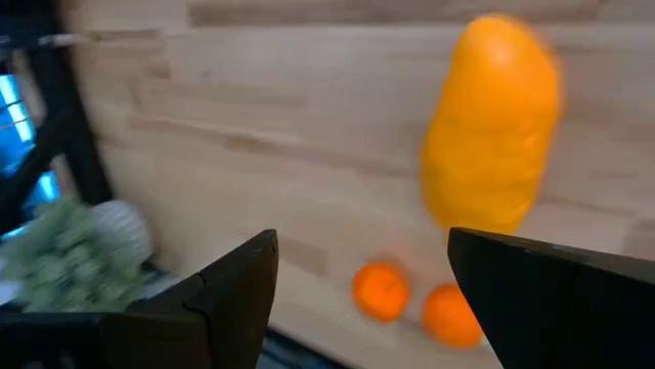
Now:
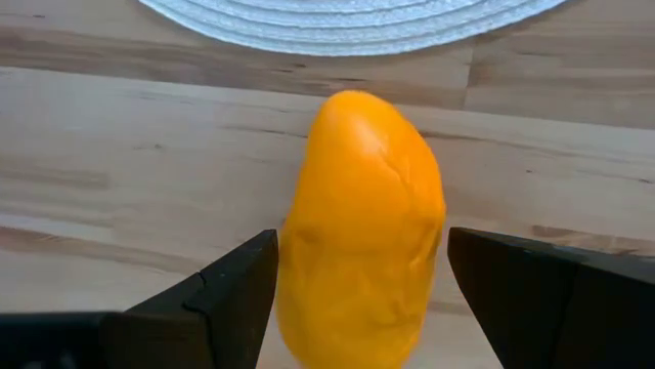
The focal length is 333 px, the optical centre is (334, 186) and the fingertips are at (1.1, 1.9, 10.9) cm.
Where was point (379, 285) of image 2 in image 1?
[499, 154]
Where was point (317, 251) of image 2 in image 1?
[455, 132]
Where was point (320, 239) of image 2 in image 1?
[461, 123]
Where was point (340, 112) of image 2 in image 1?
[478, 35]
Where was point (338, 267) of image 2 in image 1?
[468, 141]
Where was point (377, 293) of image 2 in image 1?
[499, 159]
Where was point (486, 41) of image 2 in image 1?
out of view
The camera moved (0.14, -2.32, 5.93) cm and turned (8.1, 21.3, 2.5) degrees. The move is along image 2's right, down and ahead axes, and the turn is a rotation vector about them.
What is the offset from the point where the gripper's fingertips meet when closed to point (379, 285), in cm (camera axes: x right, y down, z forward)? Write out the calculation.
Match in image 1: (499, 154)
Lens distortion: small
Without the rotation = (499, 154) rotated by (-8.1, -21.3, -2.5) degrees = (363, 199)
Disparity in y = 199 − 285 = -86 px
Pixels from centre = 199 − 186 = 13 px
Depth = (focal length × move down − pixels from centre × move ahead) ÷ disparity = (333 × (-2.32) − 13 × 5.93) ÷ (-86) = (-772.56 − 77.09) ÷ (-86) = -849.65 ÷ (-86) = 9.9 cm
Right of the camera = (x − centre x) × depth ÷ focal length = (379 − 334) × 9.9 ÷ 333 = 1.3 cm
Down from the camera = (y − centre y) × depth ÷ focal length = (285 − 186) × 9.9 ÷ 333 = 2.9 cm
From the fingertips = (right, down, depth) − fingertips = (1.3, 2.9, 9.9) − (1.1, 1.9, 10.9) = (0.2, 1.0, -1.0) cm
Between the fingers? yes
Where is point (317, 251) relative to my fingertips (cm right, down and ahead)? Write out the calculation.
Match in image 1: (455, 132)
Lens distortion: small
Without the rotation = (455, 132) rotated by (-8.1, -21.3, -2.5) degrees = (324, 180)
Disparity in y = 180 − 251 = -71 px
Pixels from centre = 180 − 186 = -6 px
Depth = (focal length × move down − pixels from centre × move ahead) ÷ disparity = (333 × (-2.32) − (-6) × 5.93) ÷ (-71) = (-772.56 − (-35.58)) ÷ (-71) = -736.98 ÷ (-71) = 10.4 cm
Right of the camera = (x − centre x) × depth ÷ focal length = (317 − 334) × 10.4 ÷ 333 = -0.5 cm
Down from the camera = (y − centre y) × depth ÷ focal length = (251 − 186) × 10.4 ÷ 333 = 2.0 cm
From the fingertips = (right, down, depth) − fingertips = (-0.5, 2.0, 10.4) − (1.1, 1.9, 10.9) = (-1.6, 0.1, -0.5) cm
Between the fingers? yes
